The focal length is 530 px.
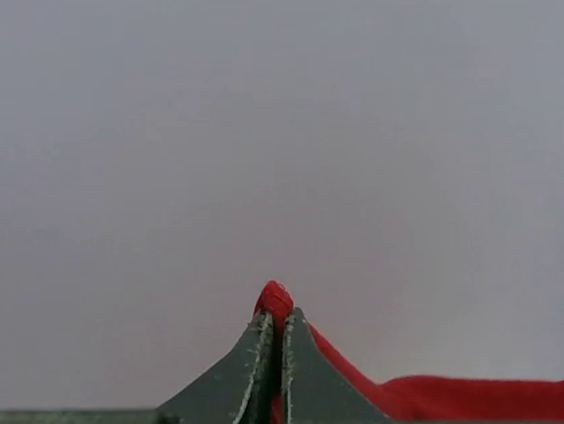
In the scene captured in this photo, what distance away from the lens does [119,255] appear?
61.6cm

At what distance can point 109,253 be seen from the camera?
61.1 centimetres

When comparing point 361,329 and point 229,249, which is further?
point 361,329

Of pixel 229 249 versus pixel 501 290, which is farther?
pixel 501 290

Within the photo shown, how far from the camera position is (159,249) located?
631 mm

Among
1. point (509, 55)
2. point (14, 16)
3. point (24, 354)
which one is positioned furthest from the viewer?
point (509, 55)

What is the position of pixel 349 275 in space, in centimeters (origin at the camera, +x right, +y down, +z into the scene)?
(9.6, 9.1, 74.1)

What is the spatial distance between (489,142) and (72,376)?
649 mm

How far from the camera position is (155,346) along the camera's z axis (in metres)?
0.67

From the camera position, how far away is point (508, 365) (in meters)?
0.93

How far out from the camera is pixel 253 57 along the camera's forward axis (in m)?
0.61

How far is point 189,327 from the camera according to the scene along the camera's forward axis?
26.58 inches

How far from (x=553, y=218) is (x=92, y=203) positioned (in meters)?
0.72

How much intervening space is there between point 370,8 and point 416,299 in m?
0.42

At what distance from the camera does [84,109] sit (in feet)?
1.84

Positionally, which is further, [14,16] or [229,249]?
[229,249]

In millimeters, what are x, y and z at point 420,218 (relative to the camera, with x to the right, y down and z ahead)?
(202, 10, 757)

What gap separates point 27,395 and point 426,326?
577mm

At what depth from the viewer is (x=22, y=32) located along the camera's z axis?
524 mm

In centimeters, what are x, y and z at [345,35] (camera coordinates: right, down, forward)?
(7.6, -20.8, 63.8)

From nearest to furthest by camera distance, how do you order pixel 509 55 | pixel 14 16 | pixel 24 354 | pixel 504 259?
1. pixel 14 16
2. pixel 24 354
3. pixel 509 55
4. pixel 504 259

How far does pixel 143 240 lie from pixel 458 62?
18.40 inches

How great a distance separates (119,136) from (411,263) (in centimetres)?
44.6
